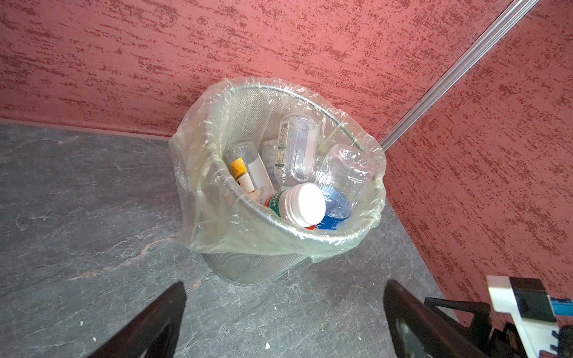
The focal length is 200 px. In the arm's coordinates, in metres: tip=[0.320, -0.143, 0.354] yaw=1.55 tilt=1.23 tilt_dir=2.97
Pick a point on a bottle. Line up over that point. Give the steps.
Bottle: pixel (243, 160)
Spot straight below the gripper: (198, 351)
Gap right in the picture ~ -0.005 m (as if seen from straight overhead; perspective puts the point's pixel right of the landing spot)
Gap up in the picture ~ 0.236 m
Picture right, in the arm's axes = (cos(yaw), sin(yaw)) = (cos(1.55), sin(1.55)) = (0.021, 1.000)
Picture up, in the arm's axes = (-sin(yaw), cos(yaw)) = (-1.000, 0.021)
Move = gap right * picture right + gap up * picture up = -0.005 * (0.021, 1.000) + 0.236 * (-1.000, 0.021) = (-0.236, 0.000) m
New position = tip + move = (0.320, -0.143) + (-0.236, 0.000) = (0.084, -0.143) m
Length of the move = sqrt((-0.236)**2 + 0.000**2) = 0.236 m
Already lined up (within 0.02 m)? 0.236 >= 0.02, so no
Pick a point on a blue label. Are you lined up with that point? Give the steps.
Blue label: pixel (329, 223)
Spot straight below the gripper: (198, 351)
Gap right in the picture ~ 0.114 m
Gap up in the picture ~ 0.115 m
Picture right, in the arm's axes = (cos(yaw), sin(yaw)) = (cos(1.55), sin(1.55)) = (0.021, 1.000)
Picture up, in the arm's axes = (-sin(yaw), cos(yaw)) = (-1.000, 0.021)
Move = gap right * picture right + gap up * picture up = 0.114 * (0.021, 1.000) + 0.115 * (-1.000, 0.021) = (-0.113, 0.116) m
New position = tip + move = (0.320, -0.143) + (-0.113, 0.116) = (0.207, -0.027) m
Length of the move = sqrt((-0.113)**2 + 0.116**2) = 0.162 m
Lined up (within 0.02 m)? 0.162 >= 0.02, so no
